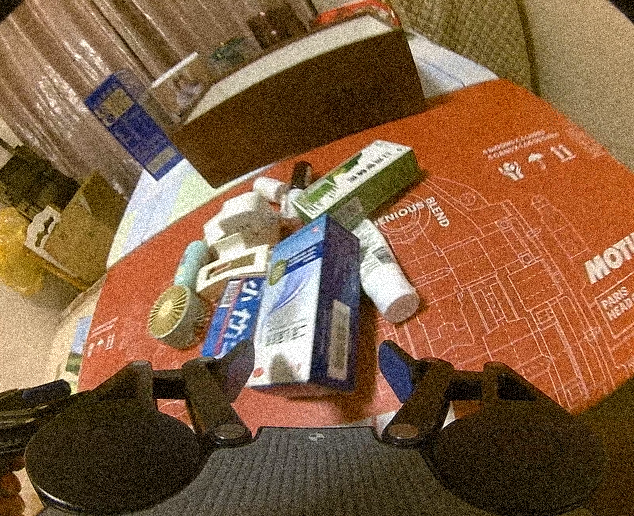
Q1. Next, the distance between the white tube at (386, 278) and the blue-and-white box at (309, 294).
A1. 5.5 centimetres.

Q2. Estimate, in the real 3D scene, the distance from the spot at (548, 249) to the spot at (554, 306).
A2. 4.9 centimetres.

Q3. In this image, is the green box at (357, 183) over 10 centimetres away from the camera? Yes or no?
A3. Yes.

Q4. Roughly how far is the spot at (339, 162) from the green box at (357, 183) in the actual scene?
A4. 11.4 centimetres.

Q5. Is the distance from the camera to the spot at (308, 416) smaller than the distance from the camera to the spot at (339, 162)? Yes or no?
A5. Yes.

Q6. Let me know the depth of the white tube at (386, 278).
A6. 19.8 centimetres.

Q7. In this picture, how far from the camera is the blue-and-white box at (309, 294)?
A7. 18.0 centimetres.

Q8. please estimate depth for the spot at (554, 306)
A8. 15.5 centimetres.

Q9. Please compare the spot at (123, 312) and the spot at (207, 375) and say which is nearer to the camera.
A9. The spot at (207, 375).

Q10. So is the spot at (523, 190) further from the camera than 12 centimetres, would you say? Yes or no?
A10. Yes.

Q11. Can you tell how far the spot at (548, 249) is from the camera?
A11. 17.6 centimetres.

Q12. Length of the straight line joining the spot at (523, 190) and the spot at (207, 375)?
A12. 27.3 centimetres.

